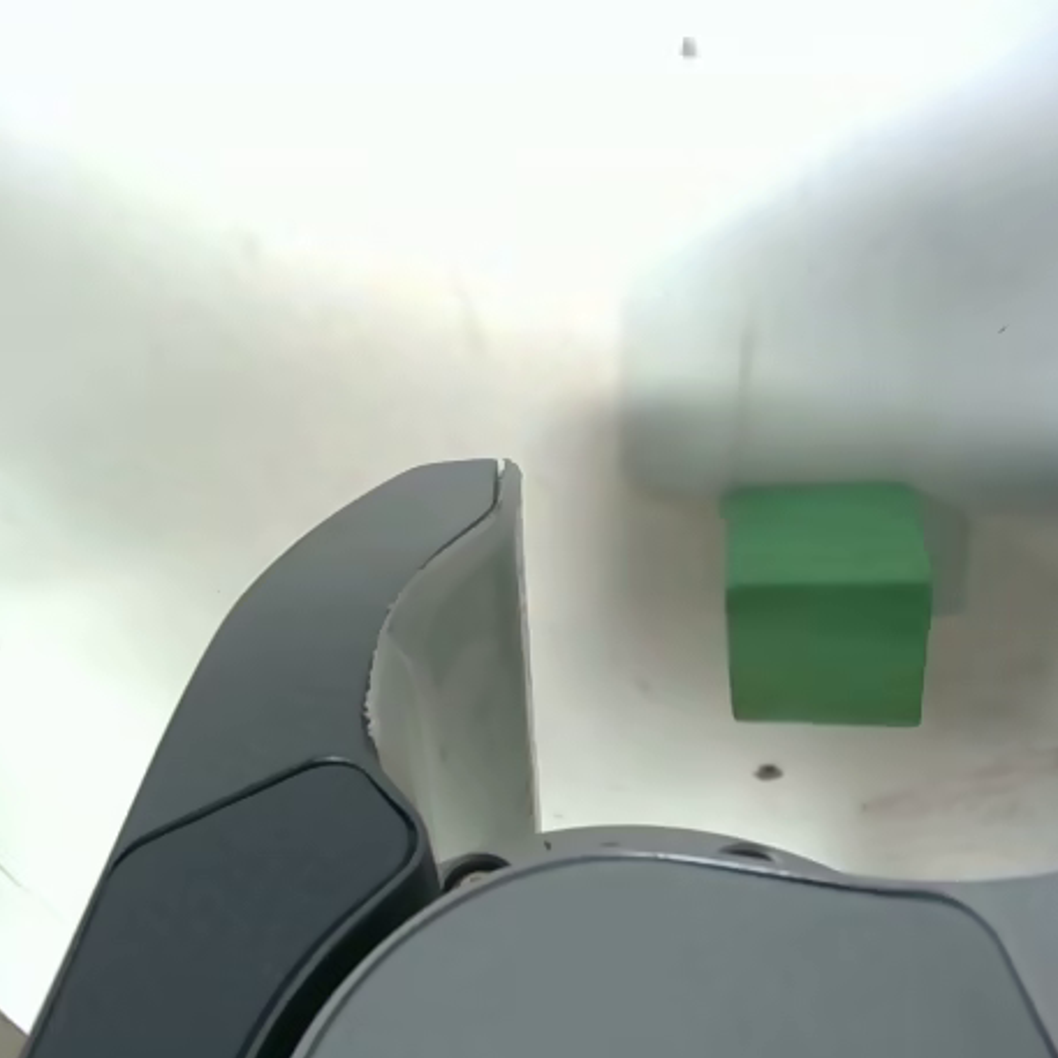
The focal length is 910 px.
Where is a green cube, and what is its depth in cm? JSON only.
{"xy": [827, 561], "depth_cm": 18.4}
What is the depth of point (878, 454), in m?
0.20
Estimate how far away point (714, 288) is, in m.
0.19
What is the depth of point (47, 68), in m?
0.20
